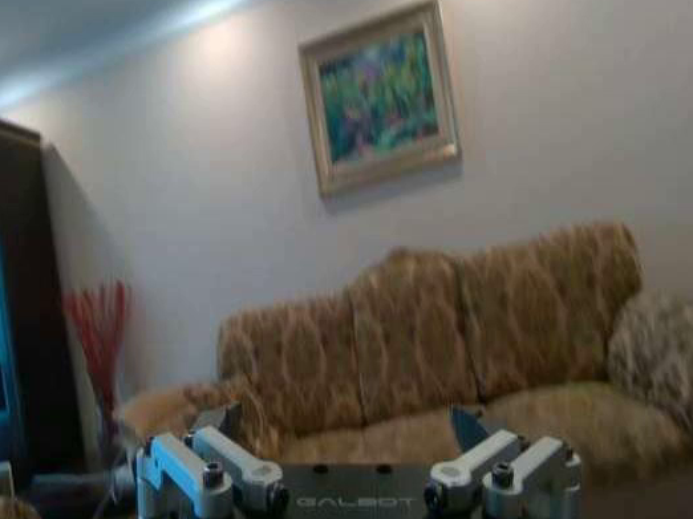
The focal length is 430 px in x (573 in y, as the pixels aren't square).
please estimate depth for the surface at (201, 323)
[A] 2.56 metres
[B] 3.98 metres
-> [A]
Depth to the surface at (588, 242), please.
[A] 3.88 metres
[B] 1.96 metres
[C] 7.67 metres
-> [B]
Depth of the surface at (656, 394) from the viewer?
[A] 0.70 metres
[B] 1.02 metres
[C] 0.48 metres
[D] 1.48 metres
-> [D]
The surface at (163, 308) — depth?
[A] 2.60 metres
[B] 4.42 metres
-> [A]
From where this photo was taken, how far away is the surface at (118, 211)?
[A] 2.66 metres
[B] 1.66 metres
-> [A]
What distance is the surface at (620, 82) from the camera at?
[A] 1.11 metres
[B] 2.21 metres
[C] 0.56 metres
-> [B]
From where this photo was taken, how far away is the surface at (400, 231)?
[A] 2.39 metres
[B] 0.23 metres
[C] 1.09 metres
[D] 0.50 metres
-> [A]
